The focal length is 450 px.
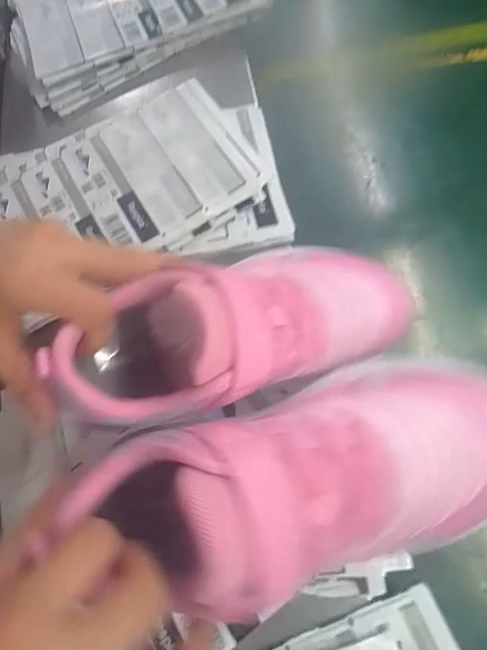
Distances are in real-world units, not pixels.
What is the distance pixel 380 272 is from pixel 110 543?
0.211 m

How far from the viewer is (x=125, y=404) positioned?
22.8cm

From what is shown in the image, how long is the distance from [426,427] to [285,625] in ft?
0.613

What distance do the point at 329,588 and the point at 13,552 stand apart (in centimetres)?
21.1

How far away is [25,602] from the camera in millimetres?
173

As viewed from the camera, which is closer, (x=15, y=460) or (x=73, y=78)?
(x=15, y=460)

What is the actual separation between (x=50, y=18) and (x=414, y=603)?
2.020 ft

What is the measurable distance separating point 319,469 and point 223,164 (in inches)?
10.95

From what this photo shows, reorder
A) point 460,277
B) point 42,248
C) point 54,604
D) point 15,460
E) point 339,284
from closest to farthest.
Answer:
point 54,604 → point 42,248 → point 339,284 → point 15,460 → point 460,277

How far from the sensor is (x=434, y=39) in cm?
48.3

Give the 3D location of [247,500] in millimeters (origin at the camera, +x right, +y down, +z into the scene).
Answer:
(-2, 65, 189)

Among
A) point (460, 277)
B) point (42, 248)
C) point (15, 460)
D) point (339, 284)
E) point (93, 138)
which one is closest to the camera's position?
point (42, 248)

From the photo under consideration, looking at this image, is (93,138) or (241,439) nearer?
(241,439)

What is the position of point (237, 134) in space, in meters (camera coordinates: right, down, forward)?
(-0.009, -0.183, 0.407)

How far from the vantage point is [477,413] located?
0.234 m

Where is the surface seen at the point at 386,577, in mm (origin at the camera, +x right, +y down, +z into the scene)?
(84, 154, 336)

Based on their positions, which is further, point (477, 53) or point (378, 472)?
point (477, 53)

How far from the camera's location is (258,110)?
1.374 feet

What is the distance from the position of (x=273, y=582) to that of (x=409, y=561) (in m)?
0.181

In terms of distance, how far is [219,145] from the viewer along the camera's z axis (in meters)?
0.397

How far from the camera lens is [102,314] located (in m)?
0.216

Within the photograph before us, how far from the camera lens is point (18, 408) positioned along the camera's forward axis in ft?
1.114

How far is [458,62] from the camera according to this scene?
0.473 m
